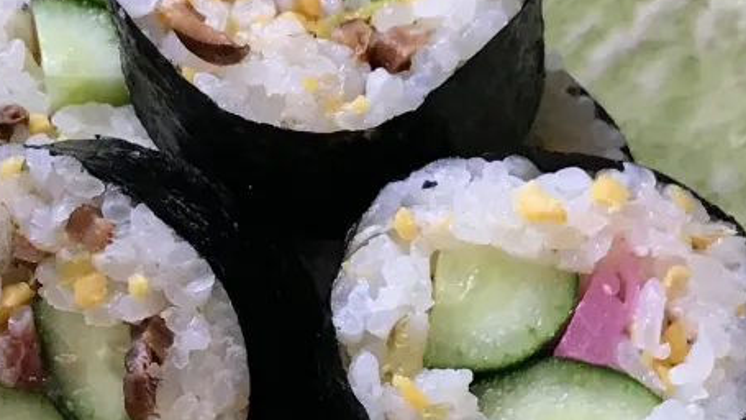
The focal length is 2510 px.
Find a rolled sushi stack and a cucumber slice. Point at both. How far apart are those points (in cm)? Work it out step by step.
Rolled sushi stack: at (430, 343), depth ~ 28.4 cm
Cucumber slice: at (564, 412), depth ~ 27.7 cm
Difference in the image plane ~ 1.6 cm
Depth difference = 28.4 - 27.7 = 0.7 cm
Straight-line distance = sqrt(difference in the image plane**2 + depth difference**2) = sqrt(1.6**2 + 0.7**2) = 1.7 cm
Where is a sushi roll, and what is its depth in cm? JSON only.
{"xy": [69, 365], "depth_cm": 29.2}
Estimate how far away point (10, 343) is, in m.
0.29
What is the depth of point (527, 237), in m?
0.28
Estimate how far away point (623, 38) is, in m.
0.34
